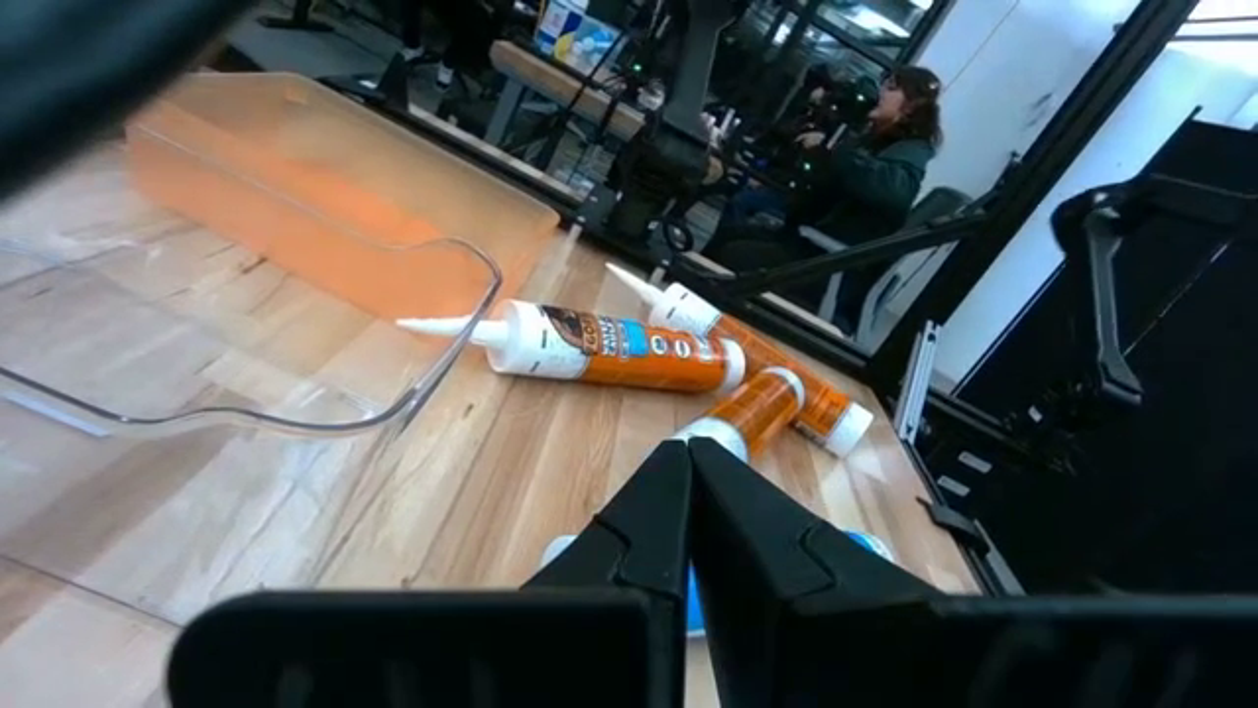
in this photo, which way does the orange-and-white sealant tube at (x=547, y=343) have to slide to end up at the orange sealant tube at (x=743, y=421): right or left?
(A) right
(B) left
(A) right

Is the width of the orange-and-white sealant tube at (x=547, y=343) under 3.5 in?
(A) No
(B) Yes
(B) Yes

